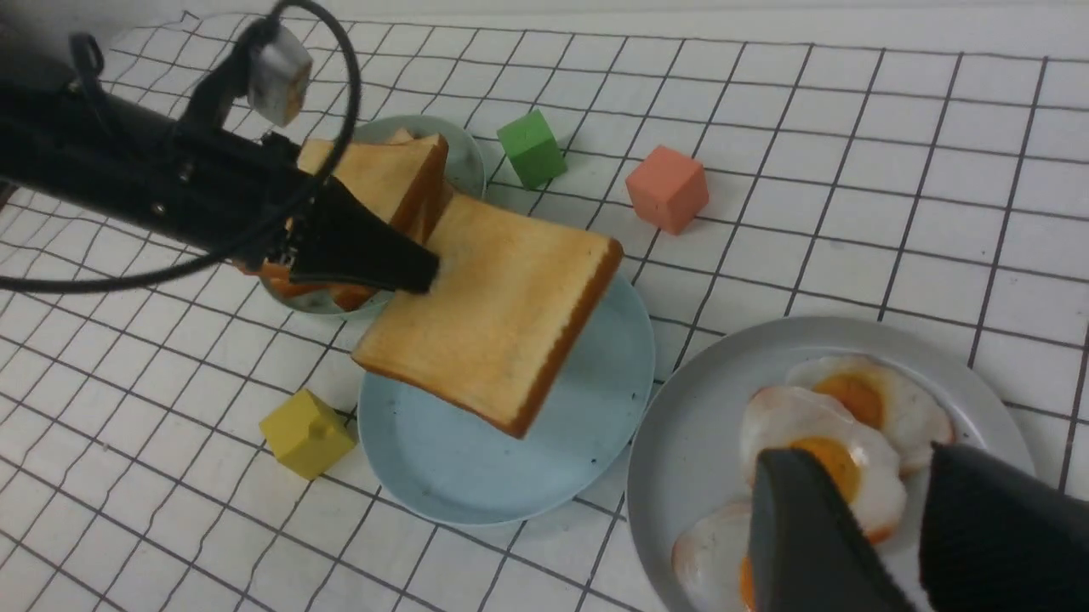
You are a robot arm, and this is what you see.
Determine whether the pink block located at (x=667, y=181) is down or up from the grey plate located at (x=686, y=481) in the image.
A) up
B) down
A

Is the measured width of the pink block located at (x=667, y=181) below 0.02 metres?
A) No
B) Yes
A

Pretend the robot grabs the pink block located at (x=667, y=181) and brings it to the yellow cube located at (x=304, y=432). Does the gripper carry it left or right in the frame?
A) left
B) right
A

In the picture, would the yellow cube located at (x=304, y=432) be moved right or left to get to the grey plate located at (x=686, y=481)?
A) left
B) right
B

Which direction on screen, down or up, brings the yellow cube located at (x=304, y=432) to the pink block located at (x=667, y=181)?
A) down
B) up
B

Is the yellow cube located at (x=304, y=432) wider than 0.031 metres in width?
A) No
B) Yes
B

